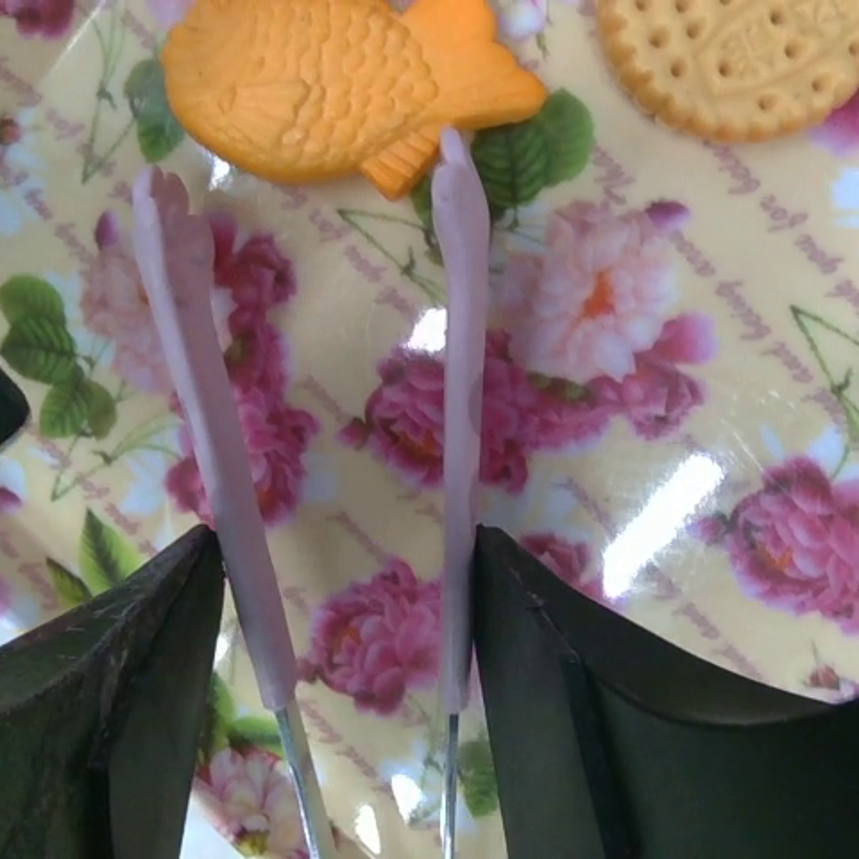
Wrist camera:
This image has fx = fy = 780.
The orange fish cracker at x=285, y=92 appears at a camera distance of 0.127 m.
